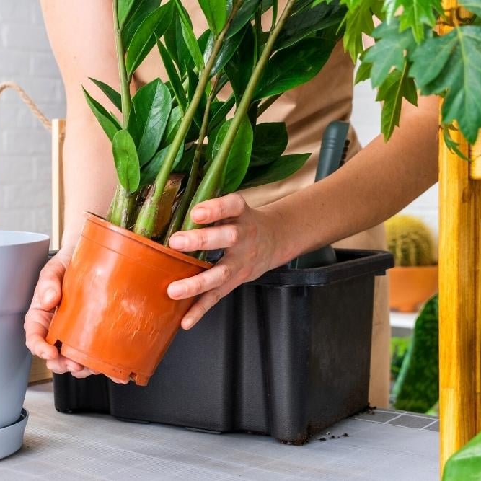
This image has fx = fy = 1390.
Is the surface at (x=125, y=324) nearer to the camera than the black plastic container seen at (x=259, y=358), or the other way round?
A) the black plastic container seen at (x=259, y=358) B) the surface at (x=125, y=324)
B
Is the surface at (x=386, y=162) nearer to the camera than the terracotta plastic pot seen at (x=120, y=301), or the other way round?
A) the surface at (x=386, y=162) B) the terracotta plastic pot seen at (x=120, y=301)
B
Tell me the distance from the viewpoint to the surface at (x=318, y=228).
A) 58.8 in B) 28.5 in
A
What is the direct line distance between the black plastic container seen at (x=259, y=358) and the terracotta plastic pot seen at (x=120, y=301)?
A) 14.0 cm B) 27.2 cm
B
